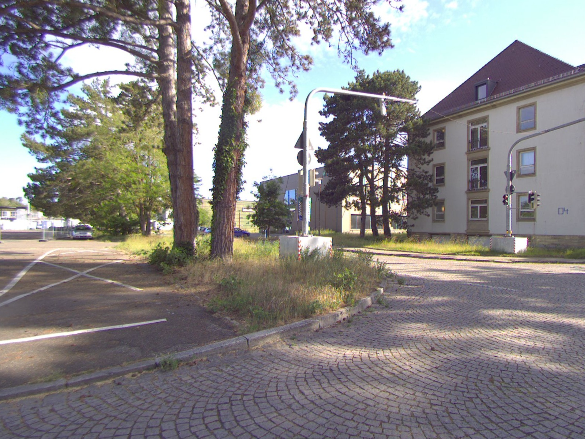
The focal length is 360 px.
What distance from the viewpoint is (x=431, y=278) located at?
33.8ft

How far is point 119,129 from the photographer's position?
54.7ft

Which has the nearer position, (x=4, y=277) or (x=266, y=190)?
(x=4, y=277)

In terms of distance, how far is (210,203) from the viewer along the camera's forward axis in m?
11.0

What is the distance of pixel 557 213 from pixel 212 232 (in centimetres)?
2695

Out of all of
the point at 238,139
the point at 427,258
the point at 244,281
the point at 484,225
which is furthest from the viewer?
the point at 484,225

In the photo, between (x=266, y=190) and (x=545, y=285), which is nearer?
(x=545, y=285)

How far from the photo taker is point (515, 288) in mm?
8527

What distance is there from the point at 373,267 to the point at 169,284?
5327 millimetres

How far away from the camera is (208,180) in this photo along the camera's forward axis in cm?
1137

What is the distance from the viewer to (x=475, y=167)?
32.1 m

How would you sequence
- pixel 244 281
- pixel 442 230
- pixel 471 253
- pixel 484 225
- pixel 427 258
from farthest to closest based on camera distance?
1. pixel 442 230
2. pixel 484 225
3. pixel 471 253
4. pixel 427 258
5. pixel 244 281

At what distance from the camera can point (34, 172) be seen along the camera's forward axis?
37925 millimetres

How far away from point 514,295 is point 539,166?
81.8 feet

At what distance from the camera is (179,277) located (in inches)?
349

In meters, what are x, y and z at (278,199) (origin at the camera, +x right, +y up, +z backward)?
(-1.56, 2.16, -40.27)

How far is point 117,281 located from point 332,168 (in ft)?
93.0

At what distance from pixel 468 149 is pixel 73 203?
41.7 m

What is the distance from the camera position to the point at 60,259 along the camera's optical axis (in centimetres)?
1252

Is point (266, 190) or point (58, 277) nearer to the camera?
point (58, 277)

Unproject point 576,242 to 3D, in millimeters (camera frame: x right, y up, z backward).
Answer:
(20441, -1582, -25053)

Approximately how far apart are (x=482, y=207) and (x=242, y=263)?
3209 cm

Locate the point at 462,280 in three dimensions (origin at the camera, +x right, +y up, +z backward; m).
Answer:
(4.74, -1.63, -9.80)
